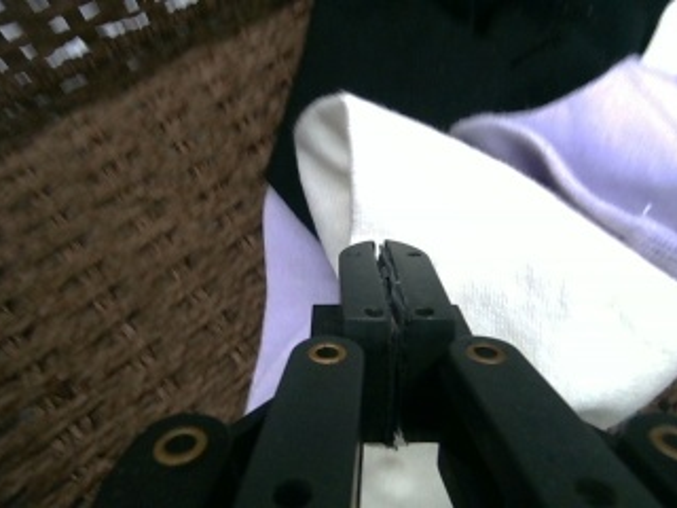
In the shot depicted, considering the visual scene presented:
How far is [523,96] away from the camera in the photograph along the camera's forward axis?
0.503 feet

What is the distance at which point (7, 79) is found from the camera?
155mm

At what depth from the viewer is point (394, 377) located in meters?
0.081

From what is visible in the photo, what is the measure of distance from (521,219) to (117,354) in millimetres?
124

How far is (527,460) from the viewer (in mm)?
49

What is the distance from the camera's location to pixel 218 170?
0.164m

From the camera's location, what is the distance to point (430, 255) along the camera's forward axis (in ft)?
0.320

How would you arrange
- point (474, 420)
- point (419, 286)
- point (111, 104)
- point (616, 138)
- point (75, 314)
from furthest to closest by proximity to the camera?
1. point (111, 104)
2. point (75, 314)
3. point (616, 138)
4. point (419, 286)
5. point (474, 420)

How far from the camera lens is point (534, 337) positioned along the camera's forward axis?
88mm

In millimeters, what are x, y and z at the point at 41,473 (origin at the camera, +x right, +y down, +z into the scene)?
(-87, 64, 132)

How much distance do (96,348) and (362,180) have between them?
103 mm

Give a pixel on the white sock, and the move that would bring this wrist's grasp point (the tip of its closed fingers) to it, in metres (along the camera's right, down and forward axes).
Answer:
[519, 286], offset (0.027, -0.001, -0.023)

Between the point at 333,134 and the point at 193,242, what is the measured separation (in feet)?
0.220

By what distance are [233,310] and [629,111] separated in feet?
0.427

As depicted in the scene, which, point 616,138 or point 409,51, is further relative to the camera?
point 409,51

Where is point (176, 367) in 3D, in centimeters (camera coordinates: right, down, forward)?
(-5.1, 3.6, 14.4)

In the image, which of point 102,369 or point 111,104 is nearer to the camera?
point 102,369

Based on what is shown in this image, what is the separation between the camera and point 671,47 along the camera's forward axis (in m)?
0.168

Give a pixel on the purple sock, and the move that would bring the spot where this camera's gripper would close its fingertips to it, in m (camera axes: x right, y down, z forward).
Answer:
(612, 159), offset (0.060, -0.031, 0.000)
